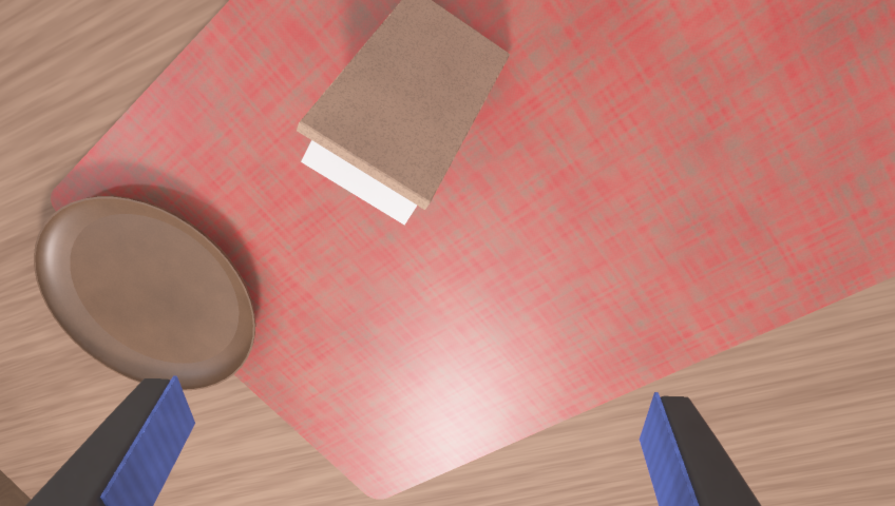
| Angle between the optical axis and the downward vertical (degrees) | 29 deg |
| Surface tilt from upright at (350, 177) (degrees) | 90 deg |
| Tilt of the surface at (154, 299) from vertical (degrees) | 90 deg |
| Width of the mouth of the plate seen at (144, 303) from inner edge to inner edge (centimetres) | 12.8 cm |
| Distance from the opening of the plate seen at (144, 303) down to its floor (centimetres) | 0.9 cm |
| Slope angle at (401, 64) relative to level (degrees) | 63 deg |
